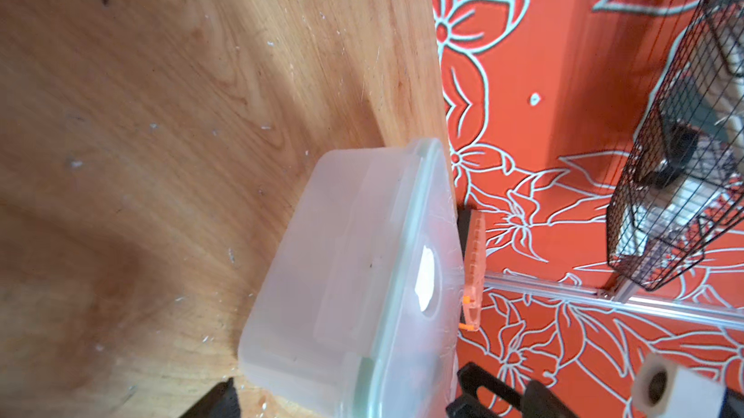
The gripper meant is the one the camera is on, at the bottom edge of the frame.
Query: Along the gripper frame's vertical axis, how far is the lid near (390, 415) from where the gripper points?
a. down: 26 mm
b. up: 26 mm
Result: a. down: 26 mm
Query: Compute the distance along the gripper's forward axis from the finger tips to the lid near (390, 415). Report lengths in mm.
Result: 11 mm.
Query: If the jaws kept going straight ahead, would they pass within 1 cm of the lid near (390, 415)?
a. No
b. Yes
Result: a. No
